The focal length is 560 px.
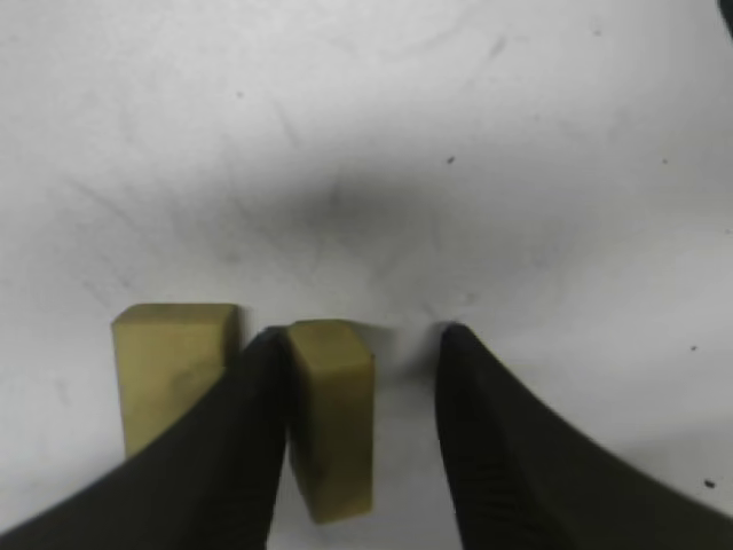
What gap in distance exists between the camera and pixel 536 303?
112 mm

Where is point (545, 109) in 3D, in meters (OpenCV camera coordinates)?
(0.032, -0.026, 0.102)

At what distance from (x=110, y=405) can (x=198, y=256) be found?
38 millimetres

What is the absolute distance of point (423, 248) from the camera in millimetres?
109

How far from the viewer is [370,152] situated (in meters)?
0.104

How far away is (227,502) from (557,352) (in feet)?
0.235

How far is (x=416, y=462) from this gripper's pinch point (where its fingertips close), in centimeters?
2.3

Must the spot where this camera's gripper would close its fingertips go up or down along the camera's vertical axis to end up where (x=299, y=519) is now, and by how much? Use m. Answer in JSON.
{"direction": "down", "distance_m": 0.033}

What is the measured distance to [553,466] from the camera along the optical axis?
7.1 centimetres

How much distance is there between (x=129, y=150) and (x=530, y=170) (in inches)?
2.90

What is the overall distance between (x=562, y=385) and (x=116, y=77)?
10.4 centimetres

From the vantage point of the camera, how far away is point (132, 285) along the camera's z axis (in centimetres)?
11.0

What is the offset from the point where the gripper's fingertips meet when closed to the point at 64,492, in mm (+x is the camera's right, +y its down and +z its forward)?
(-64, 26, 1)

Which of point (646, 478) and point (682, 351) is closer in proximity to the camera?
point (646, 478)

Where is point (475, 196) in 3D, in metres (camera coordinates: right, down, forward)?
(0.020, -0.011, 0.106)

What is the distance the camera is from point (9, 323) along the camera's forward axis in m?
0.111

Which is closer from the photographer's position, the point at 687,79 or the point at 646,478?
the point at 646,478

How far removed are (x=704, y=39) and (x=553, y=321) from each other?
0.057 metres

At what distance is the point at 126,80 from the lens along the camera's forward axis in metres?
0.099

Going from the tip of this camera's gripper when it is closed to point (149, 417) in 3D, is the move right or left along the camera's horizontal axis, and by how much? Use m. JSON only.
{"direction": "left", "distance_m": 0.040}

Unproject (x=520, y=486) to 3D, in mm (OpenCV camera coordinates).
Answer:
(18, 28, 68)

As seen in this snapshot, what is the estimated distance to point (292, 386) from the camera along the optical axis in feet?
0.359

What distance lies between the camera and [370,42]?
9.9 centimetres

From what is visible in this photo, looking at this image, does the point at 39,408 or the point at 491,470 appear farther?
the point at 39,408

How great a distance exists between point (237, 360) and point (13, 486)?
63mm
